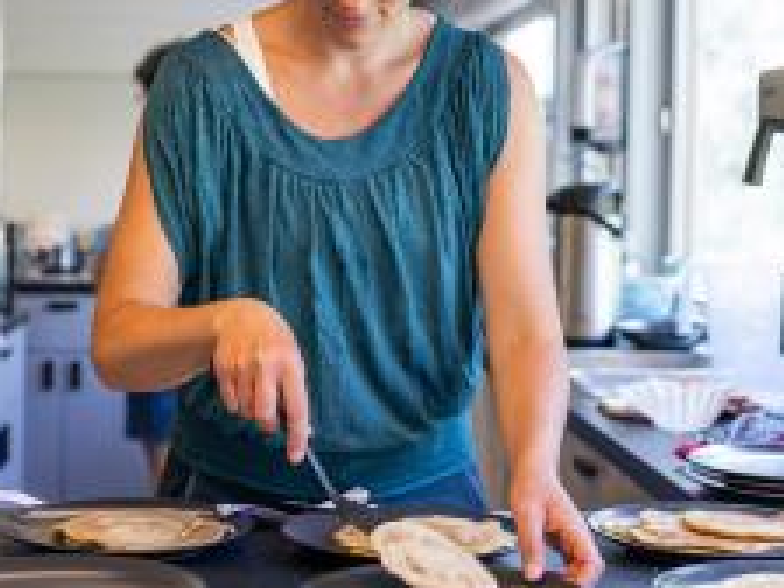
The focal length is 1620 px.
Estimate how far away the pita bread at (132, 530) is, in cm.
150.3
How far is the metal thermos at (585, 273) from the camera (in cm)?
384.0
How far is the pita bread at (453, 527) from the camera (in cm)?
146.0
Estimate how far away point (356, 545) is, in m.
1.491
